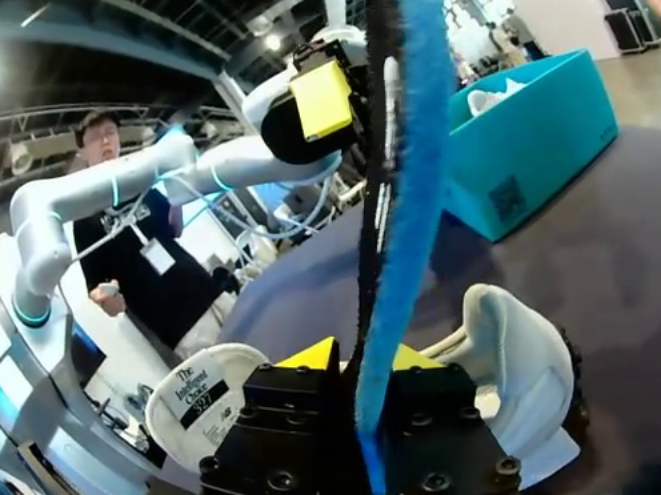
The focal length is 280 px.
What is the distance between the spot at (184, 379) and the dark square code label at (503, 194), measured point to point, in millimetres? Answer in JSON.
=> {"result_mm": 327}
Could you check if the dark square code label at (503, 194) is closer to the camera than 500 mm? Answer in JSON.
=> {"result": true}
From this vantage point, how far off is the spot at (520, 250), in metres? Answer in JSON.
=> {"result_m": 0.250}
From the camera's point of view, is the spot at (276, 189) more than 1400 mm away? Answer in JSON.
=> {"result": true}
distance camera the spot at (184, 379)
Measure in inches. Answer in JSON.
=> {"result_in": 4.2}
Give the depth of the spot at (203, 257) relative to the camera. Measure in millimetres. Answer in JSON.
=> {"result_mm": 3610}
